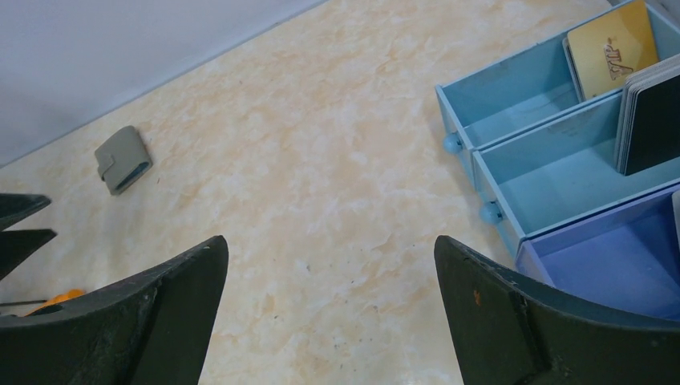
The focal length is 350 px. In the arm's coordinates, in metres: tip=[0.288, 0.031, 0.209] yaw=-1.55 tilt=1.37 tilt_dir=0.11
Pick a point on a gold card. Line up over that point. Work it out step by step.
Gold card: pixel (613, 46)
Going straight down, the gripper lands at: (420, 311)
Offset right in the image ≈ 0.186 m
Offset up in the image ≈ 0.178 m
Image right, in the arm's axes = (cos(yaw), sin(yaw)) = (cos(-1.55), sin(-1.55)) = (0.021, -1.000)
Image up, in the arm's axes = (-sin(yaw), cos(yaw)) = (1.000, 0.021)
Move = offset right · image right + offset up · image up = 0.186 · (0.021, -1.000) + 0.178 · (1.000, 0.021) = (0.182, -0.182) m
New position = tip + move = (0.288, 0.031) + (0.182, -0.182) = (0.470, -0.151) m
Distance to move = √(0.182² + (-0.182)²) = 0.257 m
Lined up before the move (within 0.02 m)? 0.257 ≥ 0.02, so no
